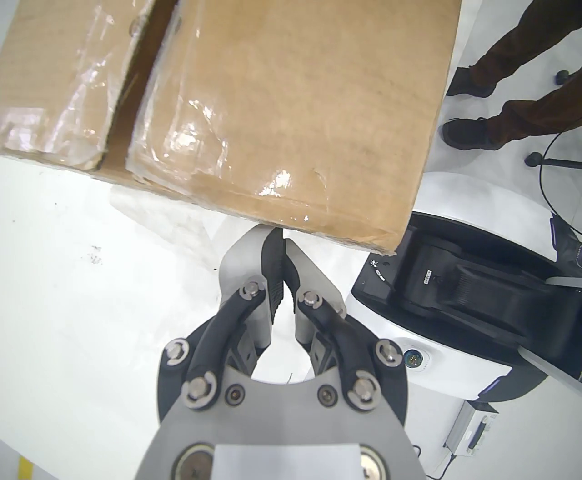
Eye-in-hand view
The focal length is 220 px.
Tell me which of the box at pixel 294,90 and the surface at 228,473 is more distant from the lens. -> The box at pixel 294,90 is further.
Camera-to-surface at 101,191 range? -> Depth: 265 mm.
Give me the depth of the surface at 268,59. -> 88 mm from the camera.
What's the straight distance from the box at pixel 294,90 over to the surface at 246,346? -> roughly 108 mm
depth of the surface at 420,351 -> 516 mm from the camera.
